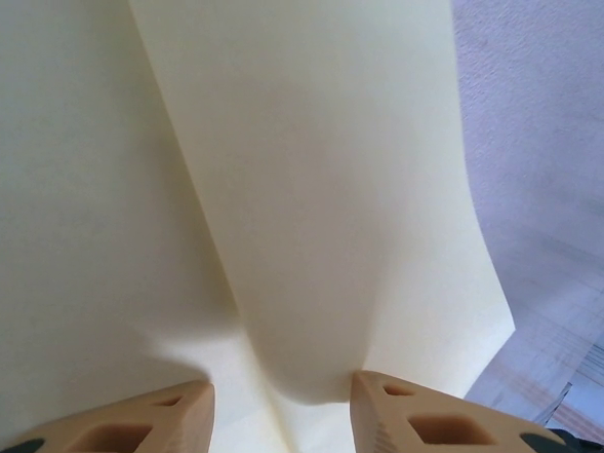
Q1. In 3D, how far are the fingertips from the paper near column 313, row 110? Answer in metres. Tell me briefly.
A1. The gap is 0.063 metres.

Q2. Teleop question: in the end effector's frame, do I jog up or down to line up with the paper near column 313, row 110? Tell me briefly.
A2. Move up.

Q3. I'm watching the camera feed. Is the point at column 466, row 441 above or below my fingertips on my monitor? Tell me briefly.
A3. In the camera image, the point at column 466, row 441 is below the fingertips.

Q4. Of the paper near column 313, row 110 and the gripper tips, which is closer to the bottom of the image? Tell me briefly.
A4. The gripper tips are closer to the bottom edge than the paper near column 313, row 110.

